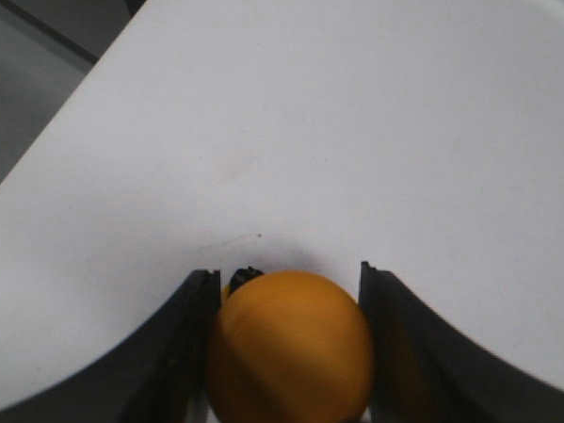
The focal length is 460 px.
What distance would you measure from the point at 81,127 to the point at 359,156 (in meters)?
0.110

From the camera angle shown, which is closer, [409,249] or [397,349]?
[397,349]

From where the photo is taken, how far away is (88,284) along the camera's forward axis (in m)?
0.171

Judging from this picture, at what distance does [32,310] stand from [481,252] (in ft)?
0.565

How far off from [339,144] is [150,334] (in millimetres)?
125

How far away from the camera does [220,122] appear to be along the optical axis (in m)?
0.186

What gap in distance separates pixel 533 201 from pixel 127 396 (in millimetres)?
184

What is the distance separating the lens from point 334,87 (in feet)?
0.637

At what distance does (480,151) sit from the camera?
197 mm

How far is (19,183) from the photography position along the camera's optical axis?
17.4 cm

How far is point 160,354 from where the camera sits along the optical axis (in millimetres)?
79

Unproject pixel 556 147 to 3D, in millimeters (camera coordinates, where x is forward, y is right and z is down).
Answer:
(201, 120, -28)

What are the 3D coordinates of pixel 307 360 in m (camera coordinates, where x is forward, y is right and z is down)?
(0.098, 0.005, 0.031)

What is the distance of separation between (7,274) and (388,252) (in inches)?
5.58

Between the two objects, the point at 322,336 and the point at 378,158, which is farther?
the point at 378,158

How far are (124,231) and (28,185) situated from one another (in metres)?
0.039

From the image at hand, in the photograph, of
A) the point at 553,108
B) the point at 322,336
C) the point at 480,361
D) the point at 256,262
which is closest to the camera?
the point at 480,361

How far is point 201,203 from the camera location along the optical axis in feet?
0.590

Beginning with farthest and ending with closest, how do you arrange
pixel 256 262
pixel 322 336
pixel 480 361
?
pixel 256 262 → pixel 322 336 → pixel 480 361

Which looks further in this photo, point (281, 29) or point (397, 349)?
point (281, 29)

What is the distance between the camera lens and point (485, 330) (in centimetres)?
18.5

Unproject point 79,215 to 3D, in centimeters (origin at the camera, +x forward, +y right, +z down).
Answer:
(17.4, -7.5, 0.1)

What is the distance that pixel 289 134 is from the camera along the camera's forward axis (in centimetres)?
18.8
